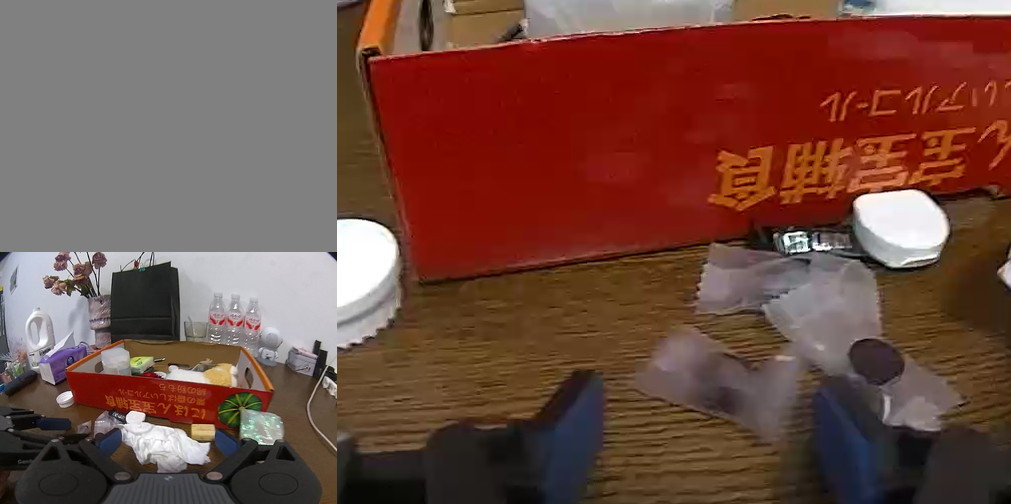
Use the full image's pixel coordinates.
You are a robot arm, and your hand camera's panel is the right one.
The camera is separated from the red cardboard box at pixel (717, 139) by 20.4 centimetres.
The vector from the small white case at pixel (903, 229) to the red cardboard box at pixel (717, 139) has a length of 6.2 centimetres.
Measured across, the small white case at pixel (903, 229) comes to 3.0 centimetres.
